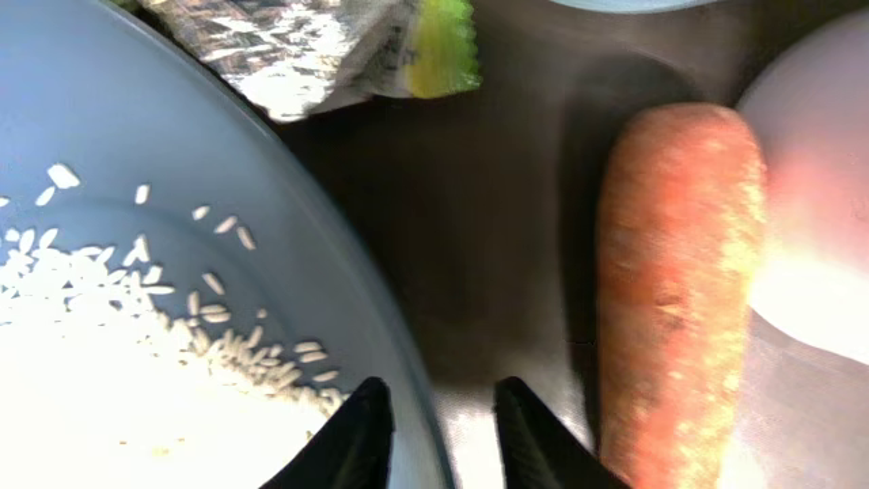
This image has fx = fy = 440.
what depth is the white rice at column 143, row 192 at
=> 10.5 centimetres.
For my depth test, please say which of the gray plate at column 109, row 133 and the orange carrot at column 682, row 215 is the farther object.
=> The gray plate.
